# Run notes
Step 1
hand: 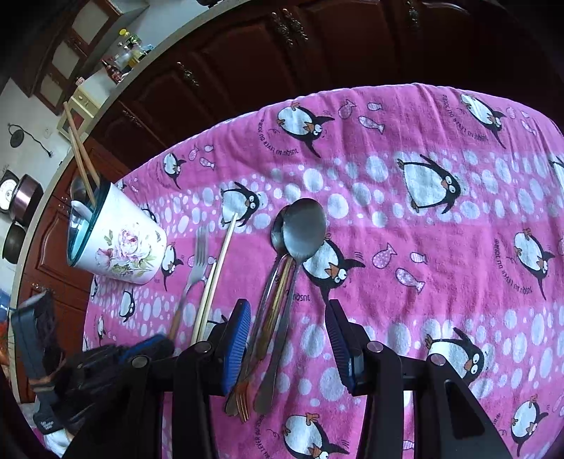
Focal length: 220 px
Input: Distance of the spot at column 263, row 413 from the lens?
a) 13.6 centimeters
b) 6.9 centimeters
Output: a) 13.6 centimeters
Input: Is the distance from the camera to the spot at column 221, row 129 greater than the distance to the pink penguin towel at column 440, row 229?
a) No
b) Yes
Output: b) Yes
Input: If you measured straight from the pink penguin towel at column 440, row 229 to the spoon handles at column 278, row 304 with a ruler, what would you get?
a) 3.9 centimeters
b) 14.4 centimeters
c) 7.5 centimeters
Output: b) 14.4 centimeters
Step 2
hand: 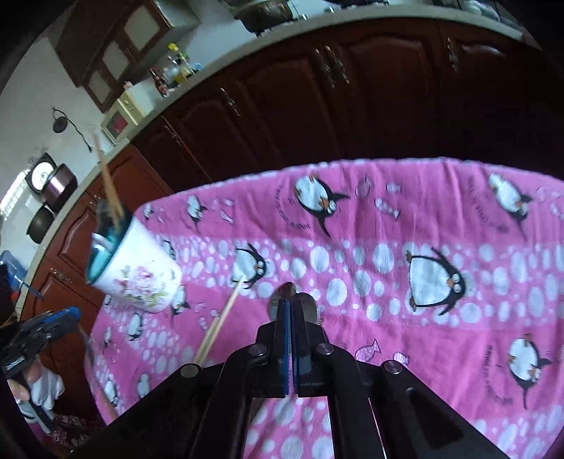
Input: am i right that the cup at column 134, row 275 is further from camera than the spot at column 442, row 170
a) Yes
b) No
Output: a) Yes
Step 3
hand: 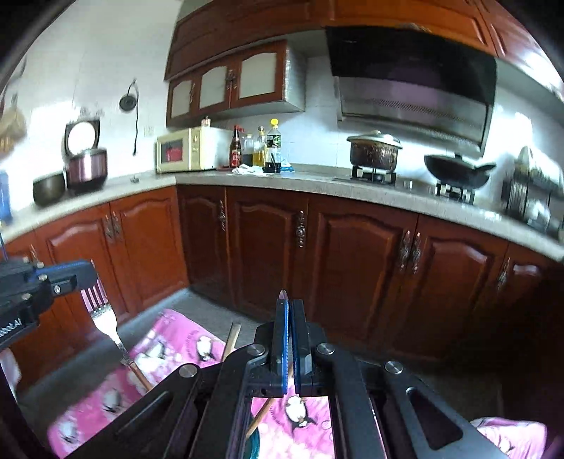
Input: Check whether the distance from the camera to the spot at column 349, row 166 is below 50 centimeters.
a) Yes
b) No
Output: b) No
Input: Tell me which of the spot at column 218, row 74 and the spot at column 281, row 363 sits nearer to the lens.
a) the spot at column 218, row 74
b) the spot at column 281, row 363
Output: b) the spot at column 281, row 363
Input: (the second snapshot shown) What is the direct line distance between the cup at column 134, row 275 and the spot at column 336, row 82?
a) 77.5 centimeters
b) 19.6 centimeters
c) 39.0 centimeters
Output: a) 77.5 centimeters
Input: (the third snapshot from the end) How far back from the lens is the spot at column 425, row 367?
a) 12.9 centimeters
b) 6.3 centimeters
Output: b) 6.3 centimeters
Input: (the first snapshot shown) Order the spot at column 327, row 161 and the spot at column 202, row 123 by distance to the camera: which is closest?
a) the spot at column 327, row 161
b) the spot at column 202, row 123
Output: a) the spot at column 327, row 161
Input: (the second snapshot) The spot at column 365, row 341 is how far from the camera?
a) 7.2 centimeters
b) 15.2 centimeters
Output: b) 15.2 centimeters
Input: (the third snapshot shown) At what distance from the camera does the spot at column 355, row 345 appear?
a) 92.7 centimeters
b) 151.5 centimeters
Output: a) 92.7 centimeters
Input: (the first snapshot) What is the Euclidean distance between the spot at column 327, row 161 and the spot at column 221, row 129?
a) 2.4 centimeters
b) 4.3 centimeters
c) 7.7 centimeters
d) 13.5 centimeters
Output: d) 13.5 centimeters
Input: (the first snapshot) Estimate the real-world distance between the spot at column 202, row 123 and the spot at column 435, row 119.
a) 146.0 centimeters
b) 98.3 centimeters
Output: b) 98.3 centimeters
